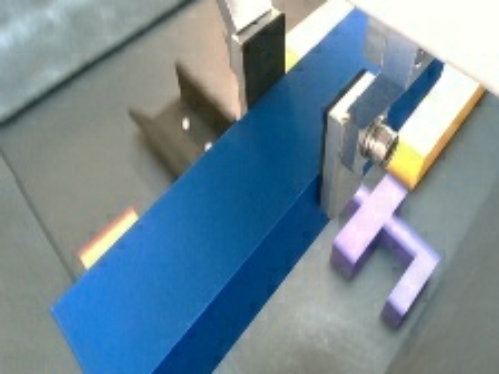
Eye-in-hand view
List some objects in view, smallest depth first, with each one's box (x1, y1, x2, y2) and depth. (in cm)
yellow block: [78, 207, 138, 269]; 37.4 cm
purple plastic piece: [332, 176, 441, 327]; 39.2 cm
yellow block: [388, 65, 486, 189]; 42.5 cm
yellow block: [285, 49, 299, 73]; 48.7 cm

